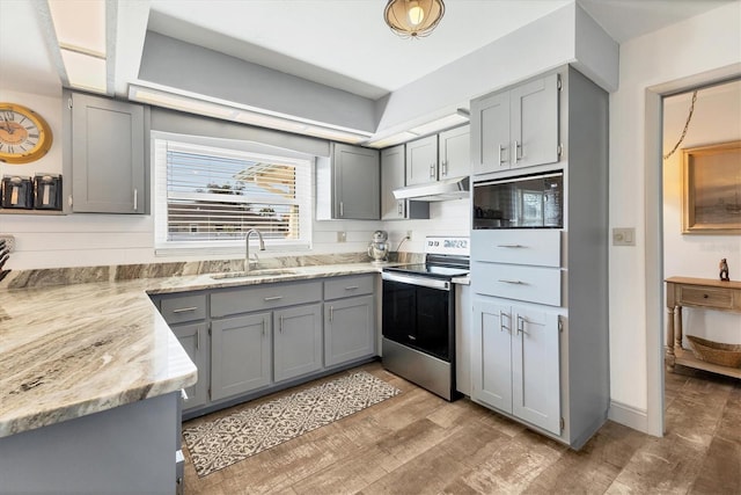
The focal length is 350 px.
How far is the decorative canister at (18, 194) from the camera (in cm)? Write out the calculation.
Opposite edges: (16, 175), (16, 209)
True size: about 20.7 cm
Apparent size = 209 - 175 = 34 px
Distance from the camera = focal length * true size / apparent size = 350 * 20.7 / 34 = 213.1 cm
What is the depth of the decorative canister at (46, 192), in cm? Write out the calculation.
Opposite edges: (47, 173), (47, 210)
True size: about 23.3 cm
Apparent size = 210 - 173 = 37 px
Distance from the camera = focal length * true size / apparent size = 350 * 23.3 / 37 = 220.4 cm
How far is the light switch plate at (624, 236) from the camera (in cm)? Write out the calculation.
Opposite edges: (611, 236), (635, 236)
True size: about 15.5 cm
Apparent size = 635 - 611 = 24 px
Distance from the camera = focal length * true size / apparent size = 350 * 15.5 / 24 = 226.0 cm
